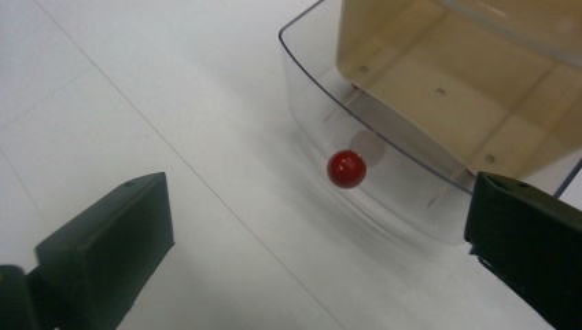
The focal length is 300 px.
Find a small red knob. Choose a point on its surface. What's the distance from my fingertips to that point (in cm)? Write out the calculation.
Where the fingertips would meet: at (314, 182), depth: about 11.2 cm
Small red knob: at (346, 168), depth: about 13.1 cm
Ahead = object depth - fingertip depth = 13.1 - 11.2 = 1.9 cm
Right of the fingertips: about 1.6 cm
Down from the fingertips: about -0.5 cm
Straight-line distance = sqrt(ahead^2 + right^2 + down^2) = sqrt(1.9^2 + 1.6^2 + (-0.5)^2) = 2.5 cm
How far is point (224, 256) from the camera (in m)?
0.176
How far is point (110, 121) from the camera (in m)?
0.223
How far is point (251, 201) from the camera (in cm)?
18.8
